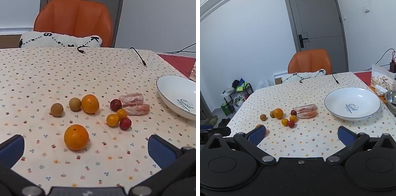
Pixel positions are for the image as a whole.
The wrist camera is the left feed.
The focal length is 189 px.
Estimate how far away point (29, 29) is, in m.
1.77
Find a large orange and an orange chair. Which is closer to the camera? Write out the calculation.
Large orange: at (76, 137), depth ≈ 29.4 cm
Orange chair: at (74, 21), depth ≈ 112.5 cm
Compare the depths: 29.4 < 112.5
Answer: large orange
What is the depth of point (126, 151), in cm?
31.8
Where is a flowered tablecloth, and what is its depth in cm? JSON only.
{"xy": [28, 85], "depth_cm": 45.7}
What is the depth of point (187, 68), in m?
0.75
